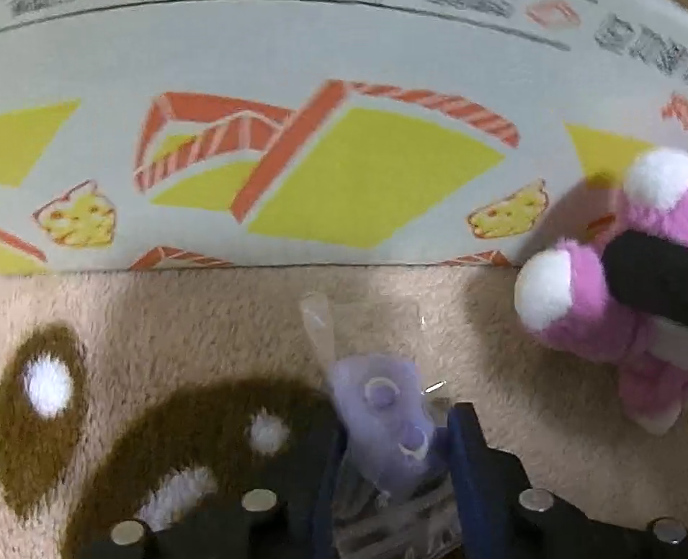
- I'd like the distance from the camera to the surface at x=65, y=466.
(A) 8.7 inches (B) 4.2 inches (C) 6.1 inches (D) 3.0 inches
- (B)
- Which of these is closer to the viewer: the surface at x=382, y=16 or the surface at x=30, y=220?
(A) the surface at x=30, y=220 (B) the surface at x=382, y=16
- (B)
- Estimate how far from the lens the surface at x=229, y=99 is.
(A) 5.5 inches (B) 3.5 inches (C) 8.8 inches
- (B)
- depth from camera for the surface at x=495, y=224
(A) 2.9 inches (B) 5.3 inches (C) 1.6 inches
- (B)
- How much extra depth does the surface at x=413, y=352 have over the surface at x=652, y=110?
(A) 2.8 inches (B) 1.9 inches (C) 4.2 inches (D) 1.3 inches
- (B)
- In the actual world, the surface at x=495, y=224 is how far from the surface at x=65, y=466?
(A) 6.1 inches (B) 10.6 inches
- (A)
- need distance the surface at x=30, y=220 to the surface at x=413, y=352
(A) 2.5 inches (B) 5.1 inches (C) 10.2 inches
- (B)
